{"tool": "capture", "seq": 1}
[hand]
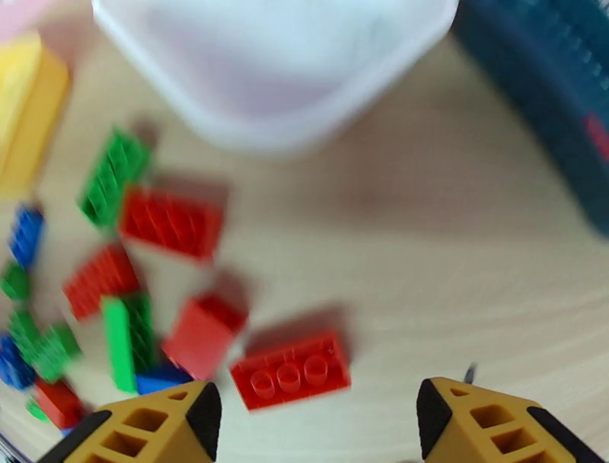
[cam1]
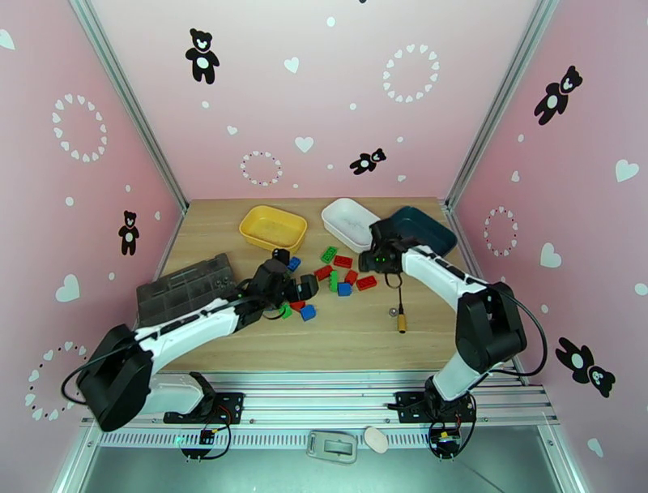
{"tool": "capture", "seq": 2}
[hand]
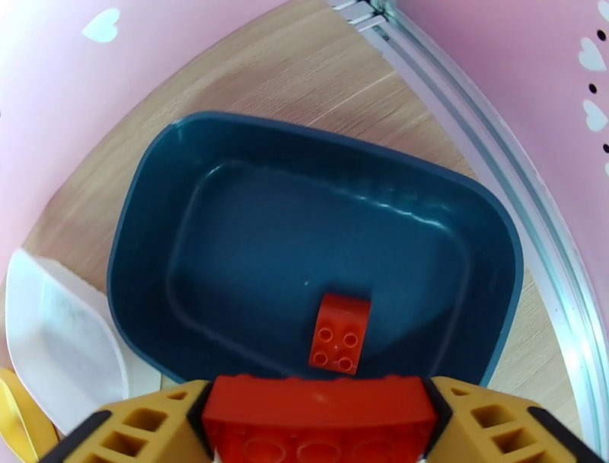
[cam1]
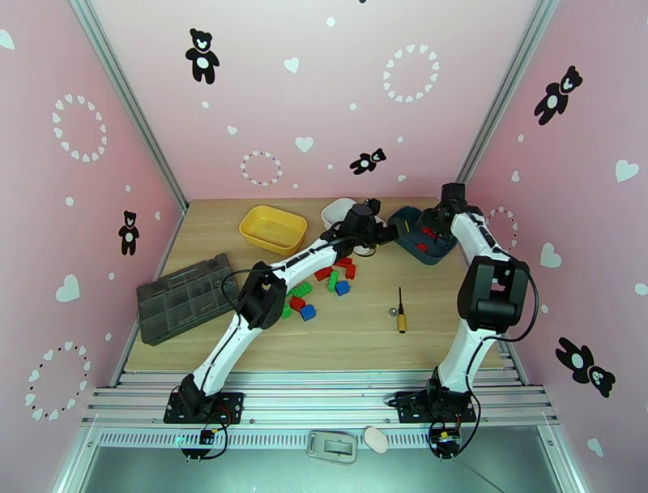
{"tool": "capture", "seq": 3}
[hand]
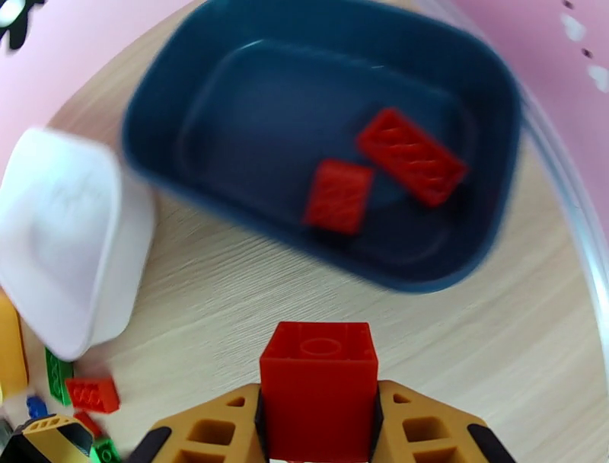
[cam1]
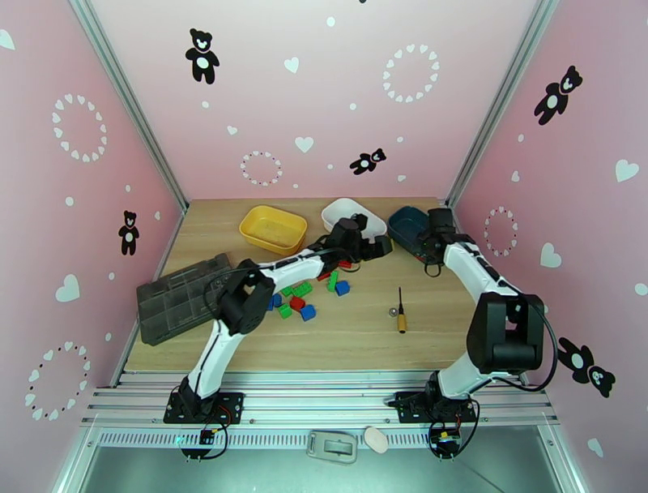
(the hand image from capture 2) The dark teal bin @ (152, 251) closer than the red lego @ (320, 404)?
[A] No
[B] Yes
A
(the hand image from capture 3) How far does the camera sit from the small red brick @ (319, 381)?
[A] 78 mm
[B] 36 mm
A
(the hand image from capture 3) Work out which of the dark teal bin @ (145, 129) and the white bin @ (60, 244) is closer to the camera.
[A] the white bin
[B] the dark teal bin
B
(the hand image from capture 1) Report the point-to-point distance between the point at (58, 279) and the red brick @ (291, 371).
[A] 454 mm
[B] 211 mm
B
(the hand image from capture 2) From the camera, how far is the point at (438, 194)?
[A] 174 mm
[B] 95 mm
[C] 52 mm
A
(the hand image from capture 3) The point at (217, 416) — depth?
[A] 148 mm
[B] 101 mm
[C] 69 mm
C
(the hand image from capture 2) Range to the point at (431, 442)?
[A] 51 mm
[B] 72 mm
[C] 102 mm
B
